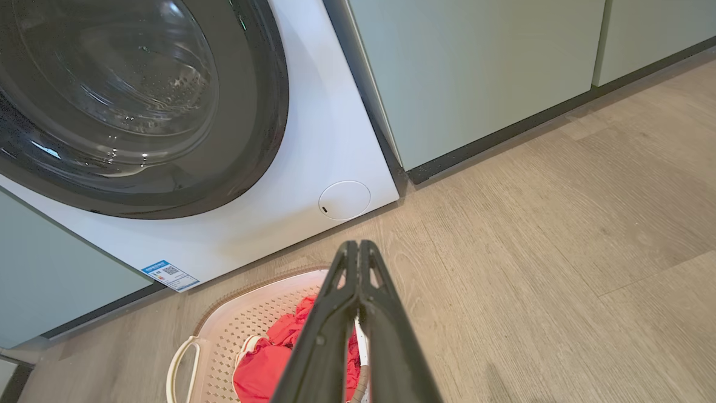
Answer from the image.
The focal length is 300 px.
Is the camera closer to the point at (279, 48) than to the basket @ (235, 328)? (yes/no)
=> yes
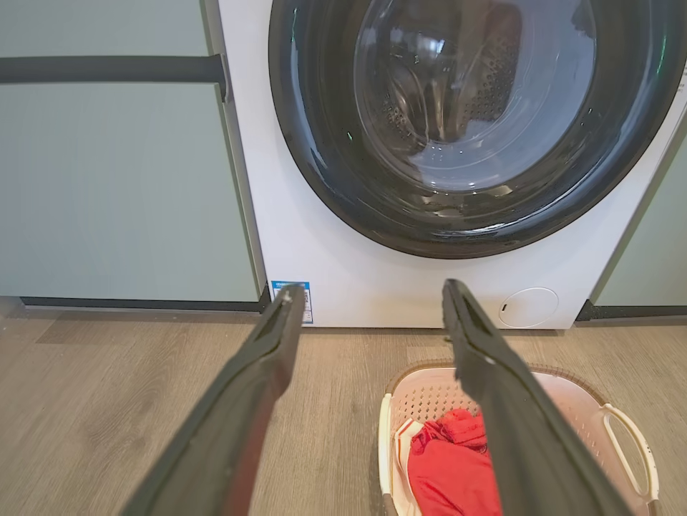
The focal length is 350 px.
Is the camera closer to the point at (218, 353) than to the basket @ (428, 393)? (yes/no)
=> no
